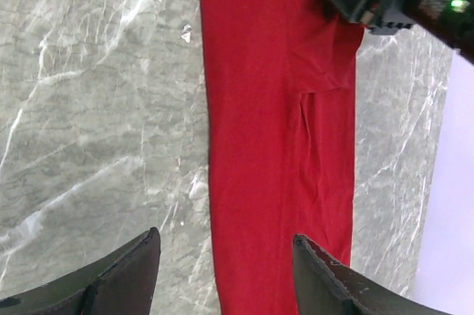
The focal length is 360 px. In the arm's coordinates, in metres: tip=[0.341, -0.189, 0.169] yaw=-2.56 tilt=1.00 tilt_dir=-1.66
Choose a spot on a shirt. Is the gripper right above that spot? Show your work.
Shirt: pixel (268, 159)
Going straight down, the gripper lands at: (86, 196)
Error right in the picture ≈ 0.181 m
Error up in the picture ≈ 0.021 m
Picture right, in the arm's axes = (cos(yaw), sin(yaw)) = (cos(-2.56), sin(-2.56)) = (-0.836, -0.549)
Picture up, in the arm's axes = (-sin(yaw), cos(yaw)) = (0.549, -0.836)
Move = error right × picture right + error up × picture up = 0.181 × (-0.836, -0.549) + 0.021 × (0.549, -0.836) = (-0.140, -0.117) m
Target = tip + move = (0.341, -0.189) + (-0.140, -0.117) = (0.201, -0.306) m
Distance to move = √((-0.140)² + (-0.117)²) = 0.182 m
Lined up (within 0.02 m)? 0.182 ≥ 0.02, so no
